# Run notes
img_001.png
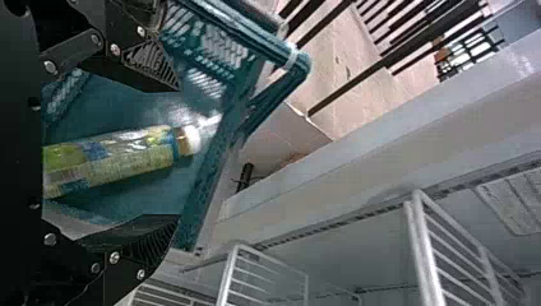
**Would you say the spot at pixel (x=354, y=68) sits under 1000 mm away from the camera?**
nope

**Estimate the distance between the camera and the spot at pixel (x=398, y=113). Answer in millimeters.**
248

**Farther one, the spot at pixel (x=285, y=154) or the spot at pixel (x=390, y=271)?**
spot at pixel (x=285, y=154)

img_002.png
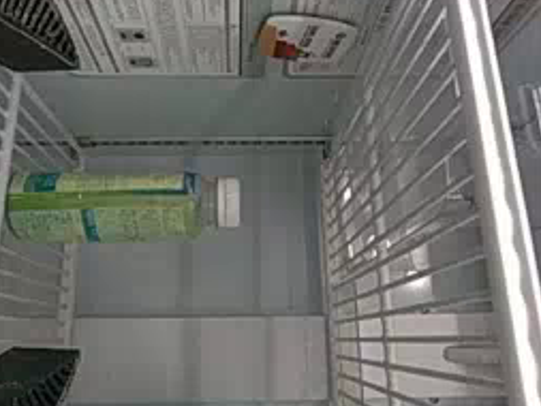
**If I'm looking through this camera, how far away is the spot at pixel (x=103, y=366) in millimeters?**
462

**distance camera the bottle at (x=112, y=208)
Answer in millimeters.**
344

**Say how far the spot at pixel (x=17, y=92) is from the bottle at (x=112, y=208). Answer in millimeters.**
121

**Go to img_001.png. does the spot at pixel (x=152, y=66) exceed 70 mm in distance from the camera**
yep

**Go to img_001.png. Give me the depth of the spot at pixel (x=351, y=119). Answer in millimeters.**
1594

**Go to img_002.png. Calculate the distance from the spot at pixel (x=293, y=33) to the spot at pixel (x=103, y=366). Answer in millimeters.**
366

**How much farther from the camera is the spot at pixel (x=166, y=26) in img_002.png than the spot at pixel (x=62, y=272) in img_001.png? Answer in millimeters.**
227

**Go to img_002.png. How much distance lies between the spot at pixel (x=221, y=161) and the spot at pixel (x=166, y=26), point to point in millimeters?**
223

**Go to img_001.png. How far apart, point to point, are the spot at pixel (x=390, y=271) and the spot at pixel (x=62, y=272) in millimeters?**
487

